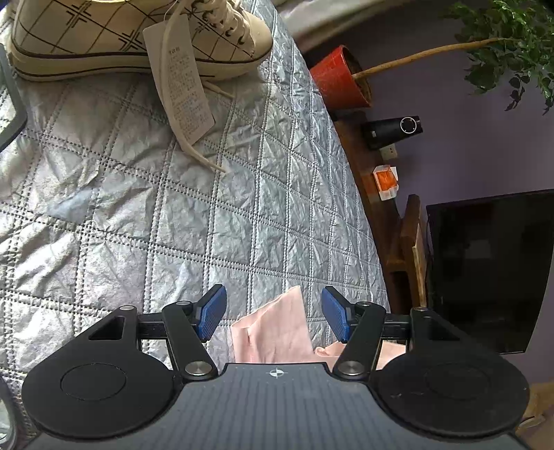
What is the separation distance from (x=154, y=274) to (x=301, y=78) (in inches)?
13.65

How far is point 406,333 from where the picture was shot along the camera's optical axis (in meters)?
0.083

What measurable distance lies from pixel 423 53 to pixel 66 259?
91.0cm

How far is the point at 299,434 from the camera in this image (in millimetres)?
39

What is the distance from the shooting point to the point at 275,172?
0.855 feet

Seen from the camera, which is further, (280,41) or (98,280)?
(280,41)

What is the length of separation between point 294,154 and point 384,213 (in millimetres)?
753

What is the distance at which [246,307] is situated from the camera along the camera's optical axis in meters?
0.213

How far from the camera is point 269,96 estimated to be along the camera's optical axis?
0.874ft

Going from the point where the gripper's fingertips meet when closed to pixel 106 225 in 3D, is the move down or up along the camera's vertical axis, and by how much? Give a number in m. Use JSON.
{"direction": "up", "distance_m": 0.039}

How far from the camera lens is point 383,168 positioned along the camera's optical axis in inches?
34.81

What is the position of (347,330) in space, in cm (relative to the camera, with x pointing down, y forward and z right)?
(4.3, 9.9, 3.1)

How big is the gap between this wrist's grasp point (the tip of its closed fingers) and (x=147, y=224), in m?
0.098

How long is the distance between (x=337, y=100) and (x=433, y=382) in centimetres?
82.1

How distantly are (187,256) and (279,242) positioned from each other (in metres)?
0.107

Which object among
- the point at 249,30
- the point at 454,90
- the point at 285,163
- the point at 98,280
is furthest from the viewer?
the point at 454,90

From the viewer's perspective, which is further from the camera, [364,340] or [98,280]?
[98,280]

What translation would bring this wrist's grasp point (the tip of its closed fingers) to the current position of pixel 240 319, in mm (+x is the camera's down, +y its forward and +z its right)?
(42, 75, -31)

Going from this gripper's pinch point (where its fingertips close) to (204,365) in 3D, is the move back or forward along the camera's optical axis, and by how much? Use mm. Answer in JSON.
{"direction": "back", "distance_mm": 69}

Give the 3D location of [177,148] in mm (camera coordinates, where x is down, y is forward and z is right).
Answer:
(-65, 173, -77)

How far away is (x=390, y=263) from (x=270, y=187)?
0.785m

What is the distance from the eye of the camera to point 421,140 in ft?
2.955

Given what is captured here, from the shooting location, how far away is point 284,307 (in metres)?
0.240

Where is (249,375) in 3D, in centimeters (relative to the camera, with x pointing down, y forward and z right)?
(3.9, 5.9, -0.7)

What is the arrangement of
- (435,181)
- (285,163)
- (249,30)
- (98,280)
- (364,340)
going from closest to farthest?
(364,340) < (98,280) < (249,30) < (285,163) < (435,181)

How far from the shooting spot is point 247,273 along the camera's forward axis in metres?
0.218

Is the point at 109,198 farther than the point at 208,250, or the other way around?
the point at 208,250
